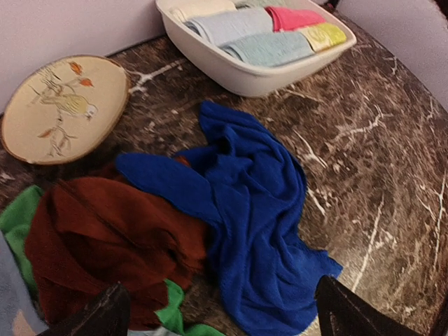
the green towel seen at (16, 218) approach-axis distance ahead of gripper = 9.3 centimetres
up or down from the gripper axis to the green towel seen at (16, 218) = Down
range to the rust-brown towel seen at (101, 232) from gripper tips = 9.6 centimetres
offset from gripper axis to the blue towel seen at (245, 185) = Right by 2.7 centimetres and down by 4.0 centimetres
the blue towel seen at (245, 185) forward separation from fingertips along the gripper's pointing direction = 17.8 centimetres
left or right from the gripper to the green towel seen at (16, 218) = Left
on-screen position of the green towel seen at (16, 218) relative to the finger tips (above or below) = Above
